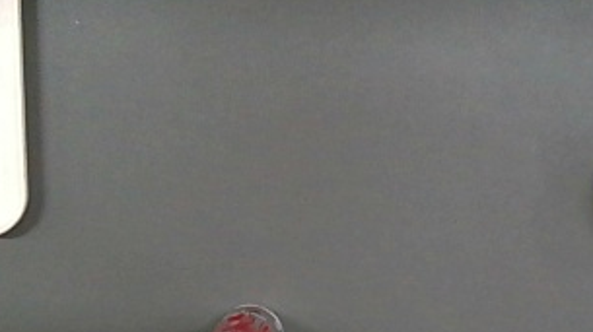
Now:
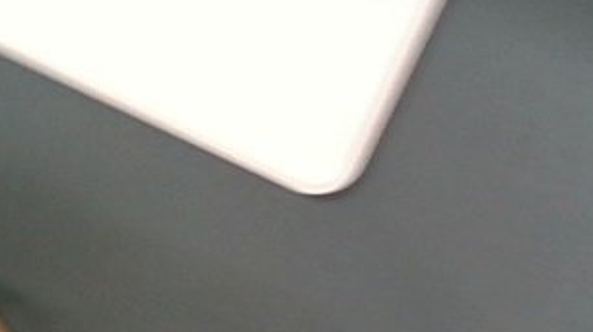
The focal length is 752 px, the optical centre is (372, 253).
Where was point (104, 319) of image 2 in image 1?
out of view
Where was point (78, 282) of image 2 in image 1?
out of view
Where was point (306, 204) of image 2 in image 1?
[5, 245]
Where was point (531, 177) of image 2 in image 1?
[177, 138]
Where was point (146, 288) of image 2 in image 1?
out of view
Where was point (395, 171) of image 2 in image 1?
[63, 184]
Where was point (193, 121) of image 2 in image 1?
out of view
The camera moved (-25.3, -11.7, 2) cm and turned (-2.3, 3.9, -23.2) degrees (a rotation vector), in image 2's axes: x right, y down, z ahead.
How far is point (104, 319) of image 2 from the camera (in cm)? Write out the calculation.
Match in image 1: out of view, so can't triangulate
Depth by eye: about 57.5 cm
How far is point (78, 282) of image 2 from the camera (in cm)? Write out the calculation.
Match in image 1: out of view, so can't triangulate
Depth by eye: about 56.9 cm
